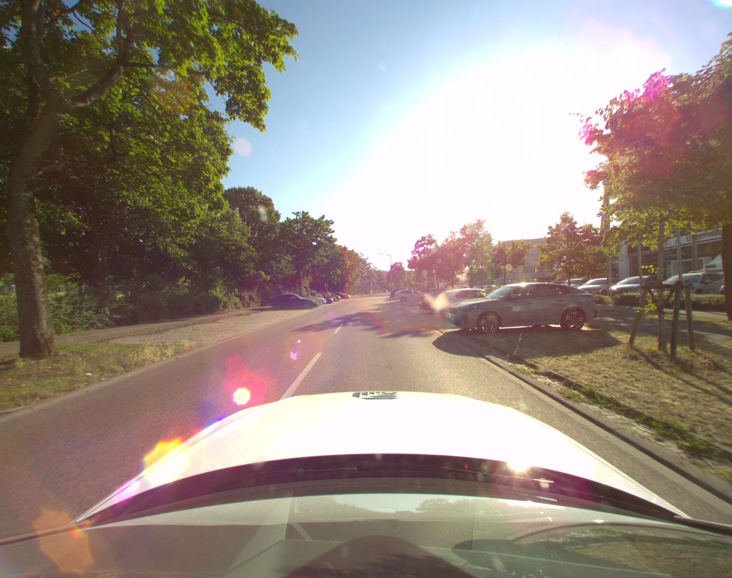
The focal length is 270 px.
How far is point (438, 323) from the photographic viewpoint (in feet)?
39.1

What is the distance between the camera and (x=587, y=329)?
8.69 metres

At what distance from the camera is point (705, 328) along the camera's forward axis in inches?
294

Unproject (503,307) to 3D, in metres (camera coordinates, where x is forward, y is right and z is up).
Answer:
(7.71, 3.90, -0.53)

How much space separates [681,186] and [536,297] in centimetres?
408

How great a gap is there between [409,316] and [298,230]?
17.6 meters

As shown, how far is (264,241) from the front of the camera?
33.5 m

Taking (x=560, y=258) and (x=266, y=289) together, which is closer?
(x=560, y=258)

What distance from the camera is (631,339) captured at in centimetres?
652

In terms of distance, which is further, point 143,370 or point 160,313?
point 160,313

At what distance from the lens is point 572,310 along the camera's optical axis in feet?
27.8

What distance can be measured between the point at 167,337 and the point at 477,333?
11287 mm

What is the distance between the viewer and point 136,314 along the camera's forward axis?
47.4 ft

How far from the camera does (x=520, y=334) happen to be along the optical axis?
8.07m

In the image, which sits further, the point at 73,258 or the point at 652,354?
the point at 73,258

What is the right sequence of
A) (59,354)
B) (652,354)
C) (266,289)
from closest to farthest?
(652,354)
(59,354)
(266,289)

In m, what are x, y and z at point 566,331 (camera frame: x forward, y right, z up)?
(8.16, 6.04, -1.26)

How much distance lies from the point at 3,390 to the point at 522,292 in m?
12.9

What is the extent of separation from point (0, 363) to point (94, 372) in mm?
2469

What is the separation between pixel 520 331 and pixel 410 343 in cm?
378

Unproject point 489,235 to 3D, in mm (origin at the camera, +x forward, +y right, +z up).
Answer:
(26798, 12184, 5184)

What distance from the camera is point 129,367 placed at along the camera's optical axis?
632 centimetres

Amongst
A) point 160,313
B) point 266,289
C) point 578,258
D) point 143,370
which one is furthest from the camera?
point 266,289
